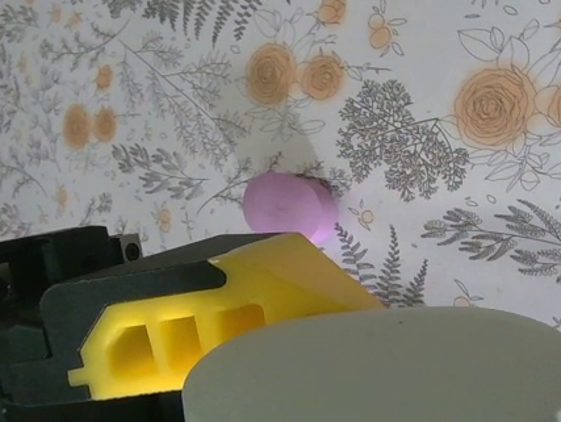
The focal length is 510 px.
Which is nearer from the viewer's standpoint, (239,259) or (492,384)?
(492,384)

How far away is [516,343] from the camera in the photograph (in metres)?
0.074

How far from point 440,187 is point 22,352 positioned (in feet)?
0.715

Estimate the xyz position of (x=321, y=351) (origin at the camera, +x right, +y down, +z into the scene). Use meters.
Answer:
(0.007, 0.023, 0.083)

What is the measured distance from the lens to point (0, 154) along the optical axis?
554 millimetres

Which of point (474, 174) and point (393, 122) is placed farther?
point (393, 122)

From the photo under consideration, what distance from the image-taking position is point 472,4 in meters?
0.264

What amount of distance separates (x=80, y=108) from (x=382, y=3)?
0.958 ft

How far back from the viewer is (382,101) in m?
0.295

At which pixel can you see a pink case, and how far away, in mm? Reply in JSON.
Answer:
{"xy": [289, 205], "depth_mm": 301}

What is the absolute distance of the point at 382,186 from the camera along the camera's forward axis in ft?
0.970

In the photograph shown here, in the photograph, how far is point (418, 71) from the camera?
282 millimetres

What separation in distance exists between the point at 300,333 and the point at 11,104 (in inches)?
21.24

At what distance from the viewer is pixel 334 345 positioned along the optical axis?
8.5 centimetres

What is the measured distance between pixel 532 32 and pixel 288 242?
0.194m

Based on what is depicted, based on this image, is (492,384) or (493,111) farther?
(493,111)

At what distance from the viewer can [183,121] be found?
392 mm

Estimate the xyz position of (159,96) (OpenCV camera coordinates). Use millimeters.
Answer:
(-92, -87, 407)
